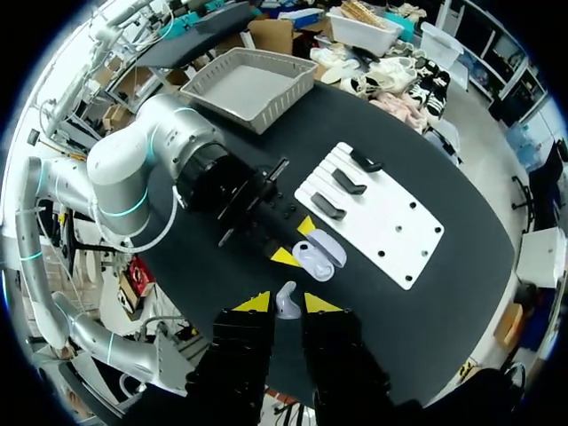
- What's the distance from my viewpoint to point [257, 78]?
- ~44.4 cm
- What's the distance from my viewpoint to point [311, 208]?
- ~35.1 cm
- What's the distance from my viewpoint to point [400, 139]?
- ~34.9 cm
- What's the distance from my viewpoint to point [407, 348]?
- ~27.7 cm
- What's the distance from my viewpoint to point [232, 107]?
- ~43.6 cm
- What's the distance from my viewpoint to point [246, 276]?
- ~35.6 cm
